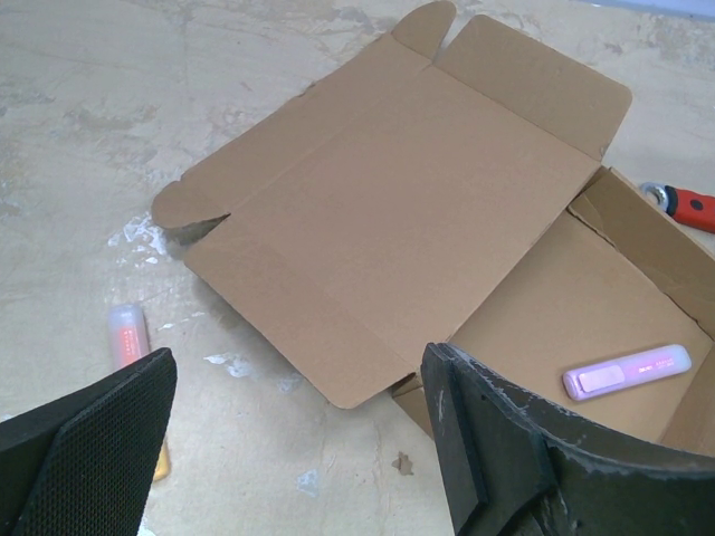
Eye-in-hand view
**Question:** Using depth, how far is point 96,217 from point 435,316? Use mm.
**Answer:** Around 262 mm.

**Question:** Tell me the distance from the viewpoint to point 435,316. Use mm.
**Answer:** Around 326 mm.

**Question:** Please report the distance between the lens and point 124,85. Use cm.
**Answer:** Around 40.3 cm.

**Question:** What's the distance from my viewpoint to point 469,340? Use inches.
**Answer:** Around 15.3 in.

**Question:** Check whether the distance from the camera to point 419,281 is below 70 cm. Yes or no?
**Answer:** Yes.

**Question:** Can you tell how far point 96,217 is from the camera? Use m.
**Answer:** Around 0.354 m.

